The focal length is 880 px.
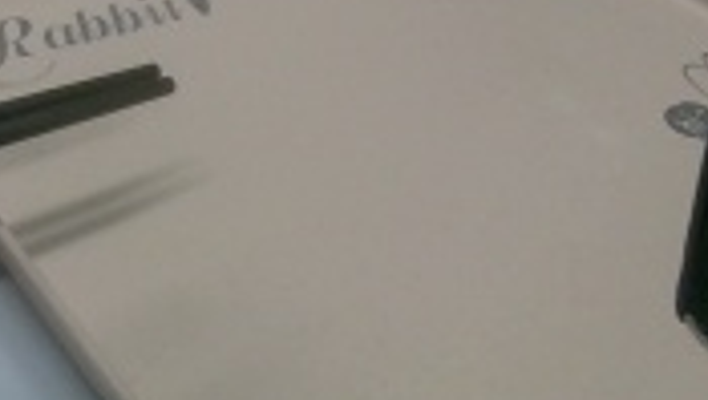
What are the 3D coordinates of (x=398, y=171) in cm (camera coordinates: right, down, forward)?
(1.2, -0.9, 27.4)

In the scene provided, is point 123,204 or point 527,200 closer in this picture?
point 123,204

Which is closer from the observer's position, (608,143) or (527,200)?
(527,200)

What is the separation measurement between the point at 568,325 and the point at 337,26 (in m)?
0.14

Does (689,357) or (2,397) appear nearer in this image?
(2,397)

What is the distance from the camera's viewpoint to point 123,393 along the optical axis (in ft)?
0.57

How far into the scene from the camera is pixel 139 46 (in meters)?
0.27

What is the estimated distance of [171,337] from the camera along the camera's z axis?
199mm

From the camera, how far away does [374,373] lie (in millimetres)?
214

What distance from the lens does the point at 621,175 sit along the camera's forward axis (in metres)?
0.31

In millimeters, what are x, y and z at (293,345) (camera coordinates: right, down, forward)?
(-15, 34, 211)

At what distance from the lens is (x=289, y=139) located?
266 millimetres

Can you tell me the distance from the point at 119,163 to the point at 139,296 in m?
0.04

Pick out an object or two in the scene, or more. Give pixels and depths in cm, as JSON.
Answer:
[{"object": "tray", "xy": [455, 224], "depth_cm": 26.5}]

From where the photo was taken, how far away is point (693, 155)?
1.113ft

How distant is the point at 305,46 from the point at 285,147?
5.8 cm

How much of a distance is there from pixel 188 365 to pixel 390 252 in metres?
0.07

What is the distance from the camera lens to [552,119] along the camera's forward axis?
326mm
